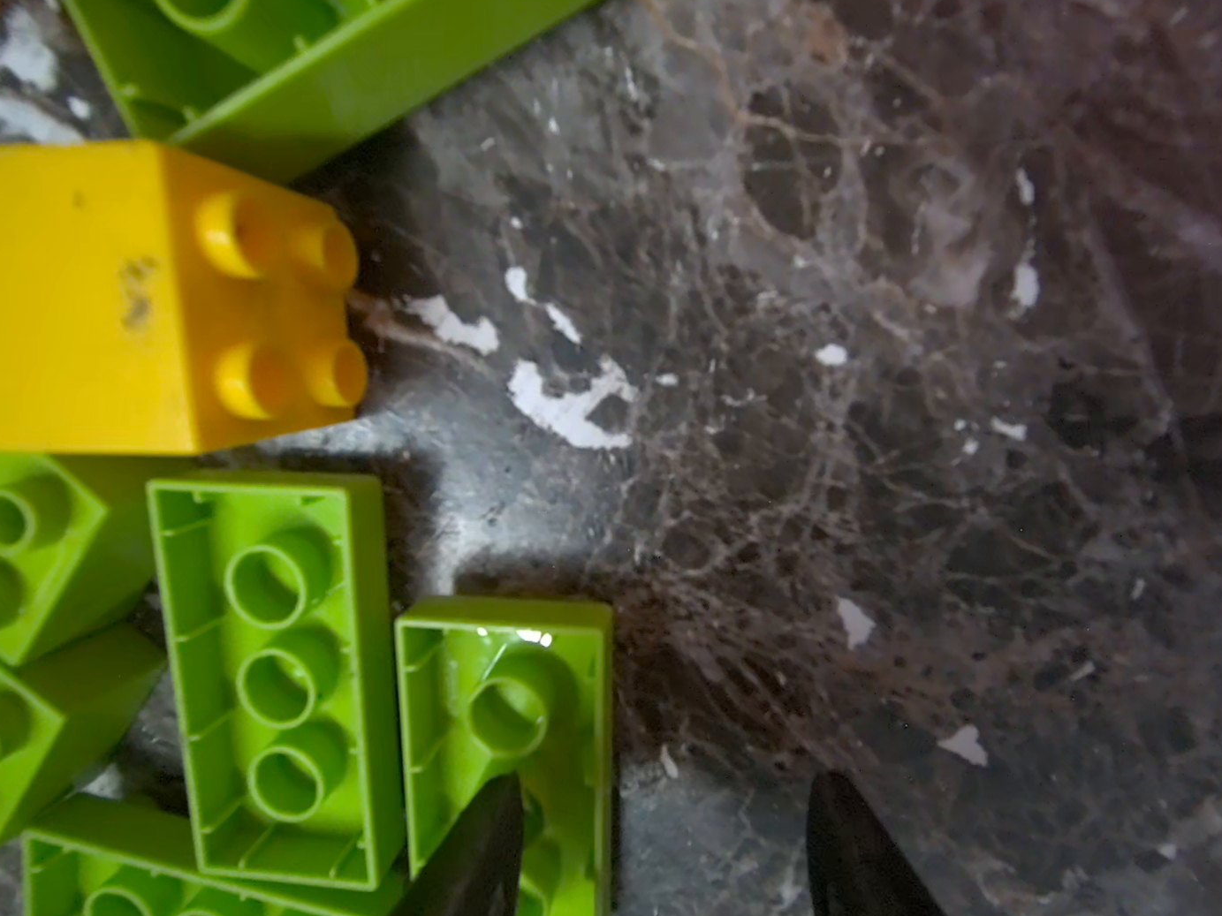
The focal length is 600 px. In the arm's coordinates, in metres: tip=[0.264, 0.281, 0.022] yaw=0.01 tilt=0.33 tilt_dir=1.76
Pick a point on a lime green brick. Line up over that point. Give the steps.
Lime green brick: at (123, 908)
Spot straight below the gripper: (667, 760)
Gap right in the picture ≈ -0.101 m
Gap up in the picture ≈ -0.030 m
Picture right, in the arm's axes = (cos(yaw), sin(yaw)) = (cos(0.01), sin(0.01)) = (1.000, 0.010)
Picture up, in the arm's axes = (-sin(yaw), cos(yaw)) = (-0.010, 1.000)
Move = gap right × picture right + gap up × picture up = -0.101 × (1.000, 0.010) + (-0.030) × (-0.010, 1.000) = (-0.101, -0.031) m
Goal = tip + move = (0.264, 0.281) + (-0.101, -0.031) = (0.163, 0.250) m
Length of the move = √((-0.101)² + (-0.031)²) = 0.106 m
Lined up to begin with (within 0.02 m)? 0.106 ≥ 0.02, so no
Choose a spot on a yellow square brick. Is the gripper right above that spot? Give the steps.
Yellow square brick: at (105, 290)
Spot straight below the gripper: (667, 760)
Gap right in the picture ≈ -0.061 m
Gap up in the picture ≈ 0.071 m
Picture right, in the arm's axes = (cos(yaw), sin(yaw)) = (cos(0.01), sin(0.01)) = (1.000, 0.010)
Picture up, in the arm's axes = (-sin(yaw), cos(yaw)) = (-0.010, 1.000)
Move = gap right × picture right + gap up × picture up = -0.061 × (1.000, 0.010) + 0.071 × (-0.010, 1.000) = (-0.062, 0.070) m
Goal = tip + move = (0.264, 0.281) + (-0.062, 0.070) = (0.202, 0.351) m
Length of the move = √((-0.062)² + 0.070²) = 0.094 m
Lined up (within 0.02 m)? 0.094 ≥ 0.02, so no
